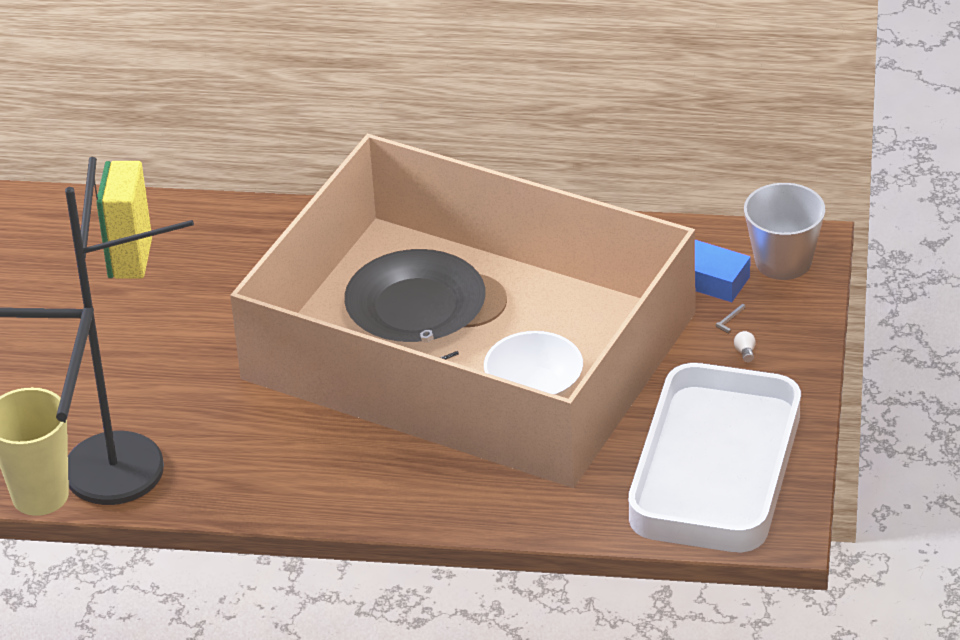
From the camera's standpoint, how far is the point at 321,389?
142.38 inches

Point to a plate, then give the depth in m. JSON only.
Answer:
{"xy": [414, 295], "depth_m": 3.744}

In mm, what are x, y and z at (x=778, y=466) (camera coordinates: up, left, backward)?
(-150, -305, -3487)

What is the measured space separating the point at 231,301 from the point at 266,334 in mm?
51

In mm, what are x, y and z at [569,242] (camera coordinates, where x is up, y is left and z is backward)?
(85, -98, -3734)

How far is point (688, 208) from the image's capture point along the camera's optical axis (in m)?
4.28

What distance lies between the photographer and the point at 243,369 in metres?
3.66

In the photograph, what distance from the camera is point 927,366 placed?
489.6 centimetres

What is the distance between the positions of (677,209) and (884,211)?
945 mm

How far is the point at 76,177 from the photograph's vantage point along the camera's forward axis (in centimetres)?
438.1

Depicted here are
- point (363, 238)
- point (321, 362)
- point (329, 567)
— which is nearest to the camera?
point (321, 362)

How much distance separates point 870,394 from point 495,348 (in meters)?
1.34

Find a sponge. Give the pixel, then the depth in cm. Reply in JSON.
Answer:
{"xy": [124, 218], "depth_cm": 348.7}

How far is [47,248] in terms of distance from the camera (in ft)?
12.63

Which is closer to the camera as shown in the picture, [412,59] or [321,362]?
[321,362]

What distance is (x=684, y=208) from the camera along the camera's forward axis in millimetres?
4284

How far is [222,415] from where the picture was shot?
3.63 m

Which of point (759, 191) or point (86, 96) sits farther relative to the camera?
point (86, 96)

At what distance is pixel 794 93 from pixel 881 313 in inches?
35.75
